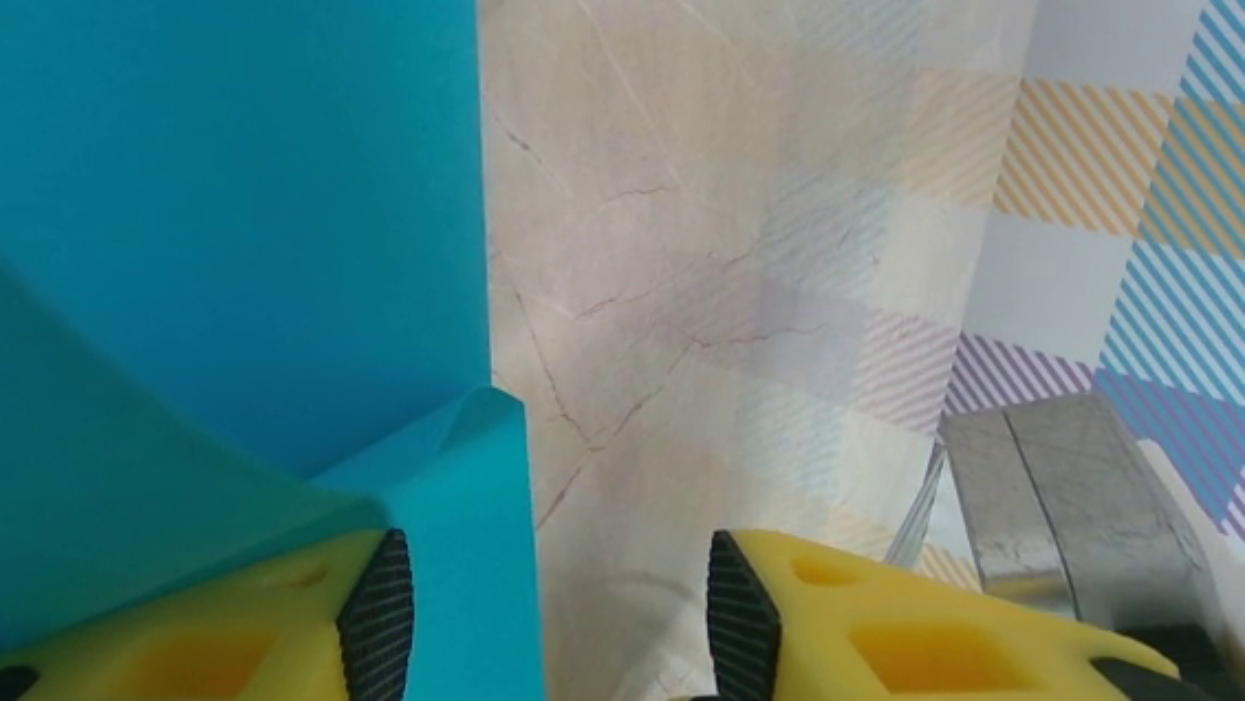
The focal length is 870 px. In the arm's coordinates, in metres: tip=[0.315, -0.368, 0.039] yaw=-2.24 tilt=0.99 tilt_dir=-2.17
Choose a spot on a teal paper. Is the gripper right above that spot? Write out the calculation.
Teal paper: at (172, 177)
Going straight down, the gripper lands at: (458, 526)
Error right in the picture ≈ -0.023 m
Error up in the picture ≈ 0.047 m
Picture right, in the arm's axes = (cos(yaw), sin(yaw)) = (cos(-2.24), sin(-2.24)) = (-0.620, -0.784)
Picture up, in the arm's axes = (-sin(yaw), cos(yaw)) = (0.784, -0.620)
Move = error right · picture right + error up · picture up = -0.023 · (-0.620, -0.784) + 0.047 · (0.784, -0.620) = (0.051, -0.011) m
Goal = tip + move = (0.315, -0.368) + (0.051, -0.011) = (0.366, -0.379) m
Length of the move = √(0.051² + (-0.011)²) = 0.052 m
Lined up (within 0.02 m)? 0.052 ≥ 0.02, so no
